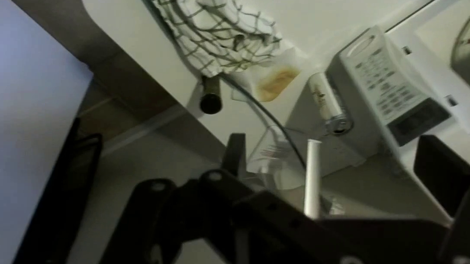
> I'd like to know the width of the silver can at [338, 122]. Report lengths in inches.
That'd be about 1.9 in.
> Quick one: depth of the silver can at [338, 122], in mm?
The depth is 614 mm.
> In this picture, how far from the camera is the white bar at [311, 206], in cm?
Looks like 64.4 cm.
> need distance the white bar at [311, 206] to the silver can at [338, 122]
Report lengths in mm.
Best guess: 181 mm.
